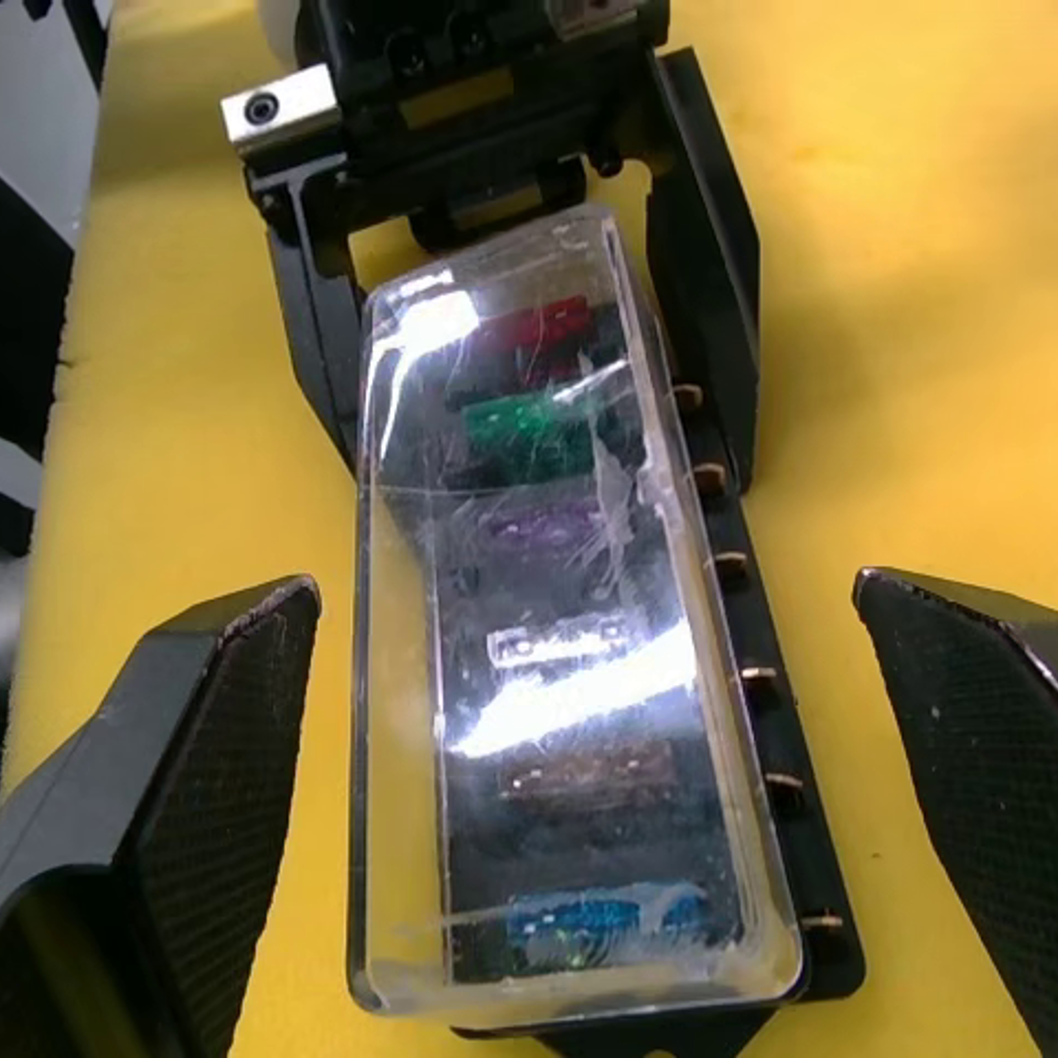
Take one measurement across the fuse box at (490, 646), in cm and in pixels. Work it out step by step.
Actual size ≈ 4.6 cm
Edges: (352, 678), (722, 593)
Size in pixels = √((722 − 352)² + (678 − 593)²) = 380 px
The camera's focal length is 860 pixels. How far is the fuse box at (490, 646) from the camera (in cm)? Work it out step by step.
Distance from the camera = focal length × actual size ÷ size in pixels = 860 × 4.6 ÷ 380 = 10.4 cm
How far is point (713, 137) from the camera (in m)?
0.14
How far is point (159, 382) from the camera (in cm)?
17.9
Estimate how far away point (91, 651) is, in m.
0.15
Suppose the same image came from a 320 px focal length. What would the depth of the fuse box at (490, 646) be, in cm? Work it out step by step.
Distance from the camera = focal length × actual size ÷ size in pixels = 320 × 4.6 ÷ 380 = 3.9 cm
